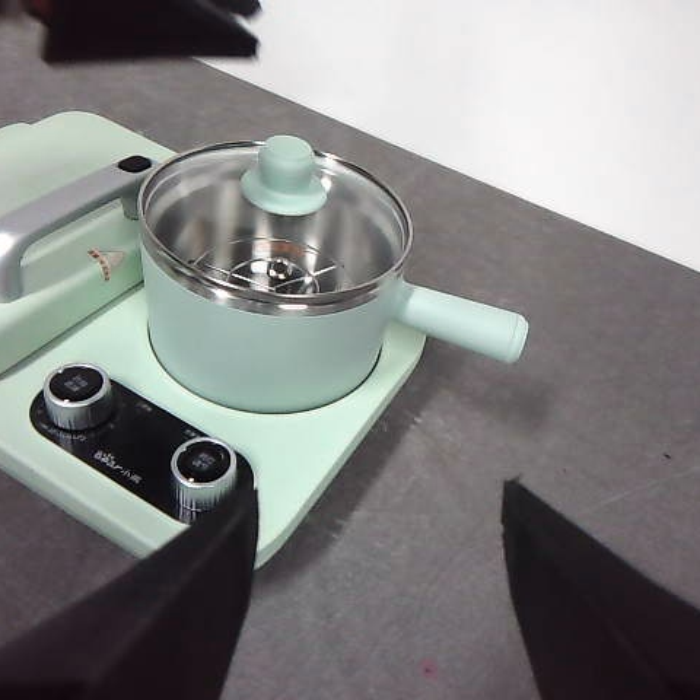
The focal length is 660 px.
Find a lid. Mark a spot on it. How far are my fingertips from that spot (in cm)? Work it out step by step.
Where the fingertips would meet: pixel (384, 505), depth ~ 12.3 cm
Lid: pixel (298, 212), depth ~ 36.1 cm
Ahead = object depth - fingertip depth = 36.1 - 12.3 = 23.8 cm
Right of the fingertips ~ -4.5 cm
Down from the fingertips ~ -10.4 cm
Total distance = sqrt(ahead**2 + right**2 + down**2) = sqrt(23.8**2 + (-4.5)**2 + (-10.4)**2) = 26.4 cm
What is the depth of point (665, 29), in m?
0.614
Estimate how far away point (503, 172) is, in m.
0.754
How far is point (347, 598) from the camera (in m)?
0.377
